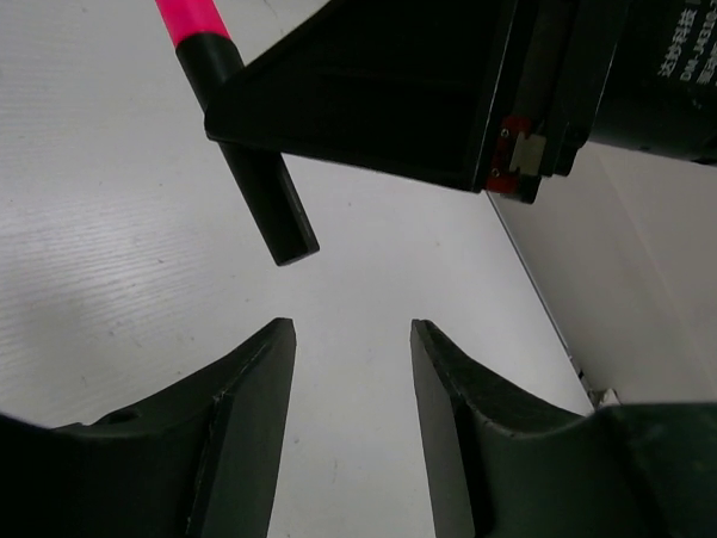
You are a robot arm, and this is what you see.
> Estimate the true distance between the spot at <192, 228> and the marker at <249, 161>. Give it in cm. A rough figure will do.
About 16 cm.
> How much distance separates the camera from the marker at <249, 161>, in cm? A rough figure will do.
Depth: 14 cm.
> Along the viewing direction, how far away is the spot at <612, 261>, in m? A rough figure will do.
About 0.62 m.
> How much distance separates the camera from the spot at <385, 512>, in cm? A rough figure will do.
Roughly 31 cm.
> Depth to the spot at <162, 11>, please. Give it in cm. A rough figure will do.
Depth: 14 cm.
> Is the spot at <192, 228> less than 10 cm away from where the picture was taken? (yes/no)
no
